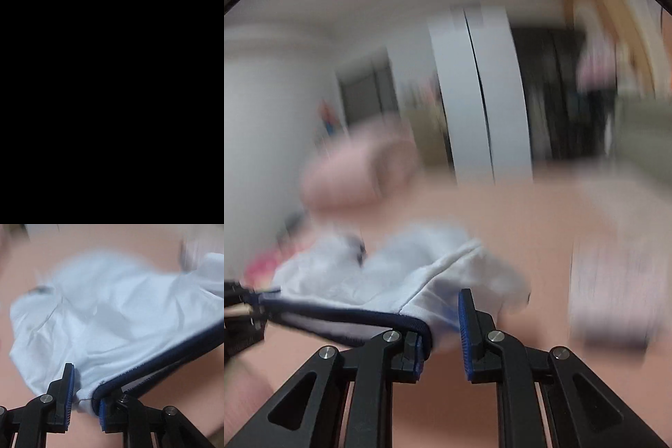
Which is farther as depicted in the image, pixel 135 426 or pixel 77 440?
pixel 77 440

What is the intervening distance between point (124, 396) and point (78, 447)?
0.210 m

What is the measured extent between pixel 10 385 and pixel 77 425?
0.176m

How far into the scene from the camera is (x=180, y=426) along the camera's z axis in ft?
0.200

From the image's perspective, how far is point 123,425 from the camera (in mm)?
69

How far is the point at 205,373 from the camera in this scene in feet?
0.861

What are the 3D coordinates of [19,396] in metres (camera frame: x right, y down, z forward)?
(-0.185, 0.131, 0.267)

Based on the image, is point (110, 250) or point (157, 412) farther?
point (110, 250)

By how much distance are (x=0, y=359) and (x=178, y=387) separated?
40.2 cm

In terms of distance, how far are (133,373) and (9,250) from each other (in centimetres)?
106.9

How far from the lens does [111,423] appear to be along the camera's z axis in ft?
0.226

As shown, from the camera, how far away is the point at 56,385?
88mm

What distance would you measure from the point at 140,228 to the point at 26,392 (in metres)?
0.822

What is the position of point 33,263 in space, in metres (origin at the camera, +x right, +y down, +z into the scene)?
(-0.331, -0.315, 0.562)

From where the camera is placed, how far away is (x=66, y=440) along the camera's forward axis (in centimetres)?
22.1

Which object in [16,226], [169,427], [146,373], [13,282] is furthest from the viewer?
[16,226]

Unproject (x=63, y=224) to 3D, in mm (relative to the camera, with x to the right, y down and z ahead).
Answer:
(-290, -745, 826)

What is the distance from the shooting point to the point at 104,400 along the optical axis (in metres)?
0.085

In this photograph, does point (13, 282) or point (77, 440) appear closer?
point (77, 440)

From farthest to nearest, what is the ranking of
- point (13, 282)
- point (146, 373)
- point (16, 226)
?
point (16, 226)
point (13, 282)
point (146, 373)

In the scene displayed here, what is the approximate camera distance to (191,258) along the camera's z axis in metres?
0.406

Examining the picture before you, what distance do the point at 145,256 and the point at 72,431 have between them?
0.539 metres

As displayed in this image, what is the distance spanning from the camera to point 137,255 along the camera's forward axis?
497mm
